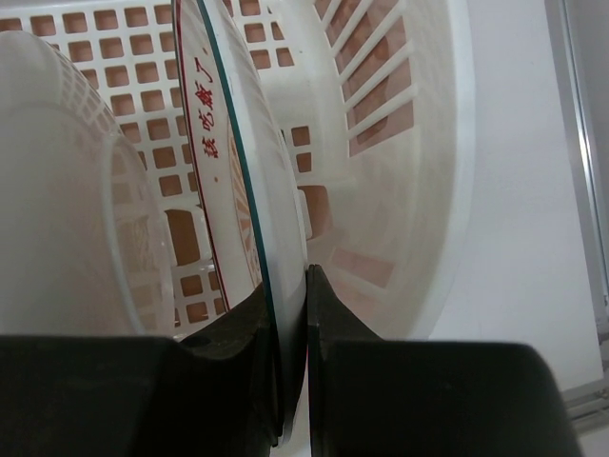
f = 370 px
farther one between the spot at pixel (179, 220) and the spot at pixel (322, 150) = The spot at pixel (322, 150).
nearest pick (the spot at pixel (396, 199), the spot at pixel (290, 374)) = The spot at pixel (290, 374).
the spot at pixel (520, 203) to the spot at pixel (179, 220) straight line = 12 inches.
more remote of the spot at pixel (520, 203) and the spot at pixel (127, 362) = The spot at pixel (520, 203).
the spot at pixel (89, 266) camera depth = 5 inches.
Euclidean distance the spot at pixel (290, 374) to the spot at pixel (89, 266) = 3 inches.
